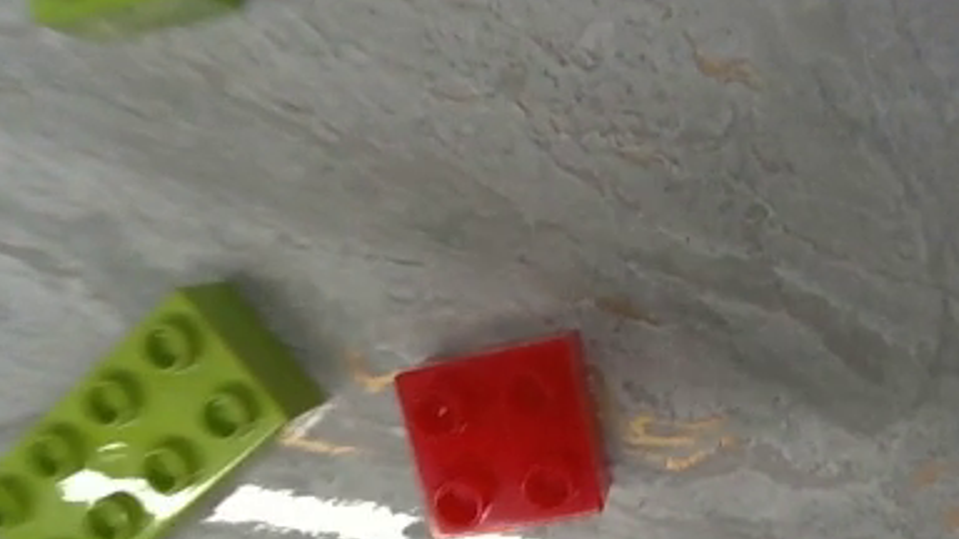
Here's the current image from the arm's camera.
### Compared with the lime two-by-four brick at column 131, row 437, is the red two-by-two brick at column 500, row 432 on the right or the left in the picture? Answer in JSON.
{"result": "right"}

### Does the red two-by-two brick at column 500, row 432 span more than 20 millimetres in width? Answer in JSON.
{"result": true}

